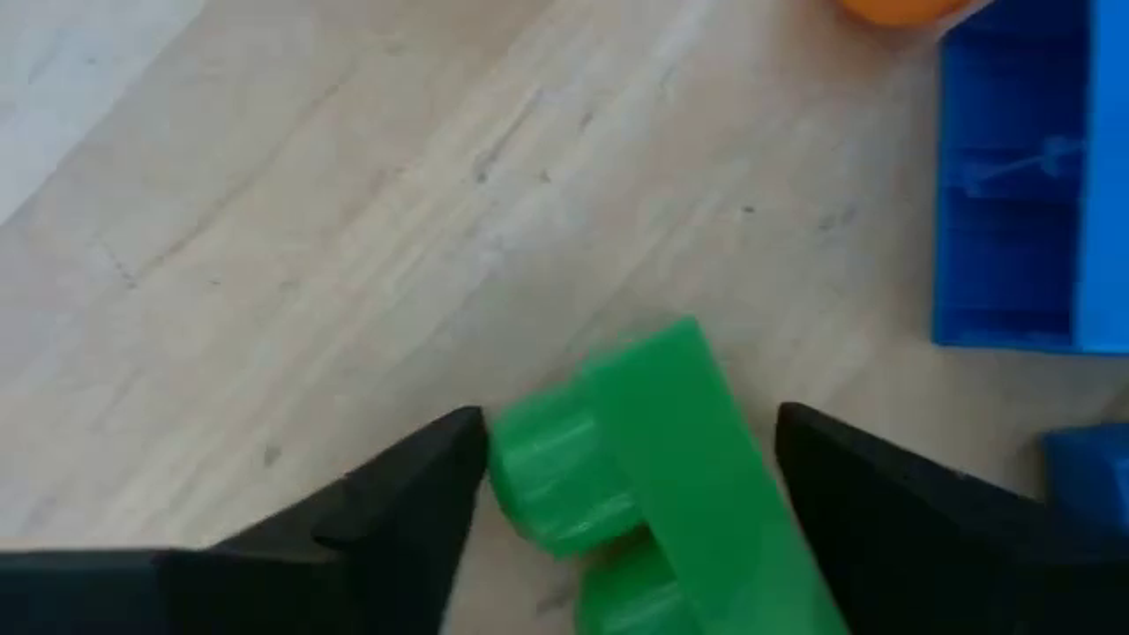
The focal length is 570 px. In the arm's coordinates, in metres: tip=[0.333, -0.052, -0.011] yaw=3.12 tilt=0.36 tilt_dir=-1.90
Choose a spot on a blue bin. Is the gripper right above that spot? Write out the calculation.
Blue bin: pixel (1032, 209)
Spot straight below the gripper: (622, 423)
Gap right in the picture: about 0.078 m
Gap up in the picture: about 0.041 m
Picture right, in the arm's axes = (cos(yaw), sin(yaw)) = (cos(3.12), sin(3.12)) = (-1.000, 0.022)
Picture up, in the arm's axes = (-sin(yaw), cos(yaw)) = (-0.022, -1.000)
Move = gap right * picture right + gap up * picture up = 0.078 * (-1.000, 0.022) + 0.041 * (-0.022, -1.000) = (-0.079, -0.039) m
Target = tip + move = (0.333, -0.052) + (-0.079, -0.039) = (0.254, -0.091) m
Length of the move = sqrt((-0.079)^2 + (-0.039)^2) = 0.088 m
Lined up (within 0.02 m)? 0.088 >= 0.02, so no
